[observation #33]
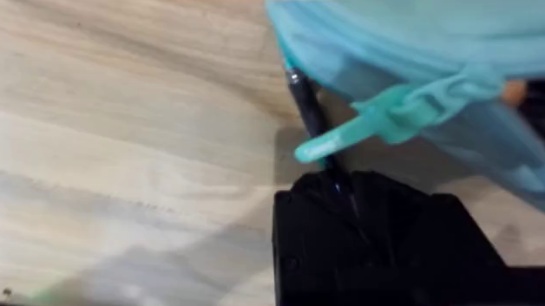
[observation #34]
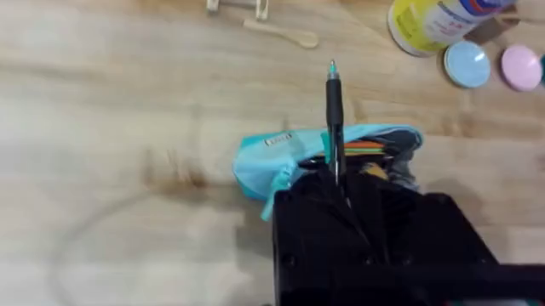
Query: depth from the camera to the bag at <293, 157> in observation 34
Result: roughly 33.0 cm
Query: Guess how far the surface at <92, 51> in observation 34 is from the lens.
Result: roughly 39.4 cm
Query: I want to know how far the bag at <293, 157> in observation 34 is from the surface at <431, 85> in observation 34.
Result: roughly 30.3 cm
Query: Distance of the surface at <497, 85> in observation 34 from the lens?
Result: roughly 51.7 cm
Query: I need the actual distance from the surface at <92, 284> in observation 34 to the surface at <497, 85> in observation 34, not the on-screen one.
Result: roughly 65.9 cm
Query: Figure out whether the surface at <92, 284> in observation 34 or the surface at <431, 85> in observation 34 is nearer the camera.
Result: the surface at <92, 284> in observation 34
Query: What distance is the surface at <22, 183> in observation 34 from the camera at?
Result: roughly 35.6 cm
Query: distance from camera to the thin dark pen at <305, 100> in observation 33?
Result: roughly 17.8 cm
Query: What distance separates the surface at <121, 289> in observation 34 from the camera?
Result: roughly 35.8 cm
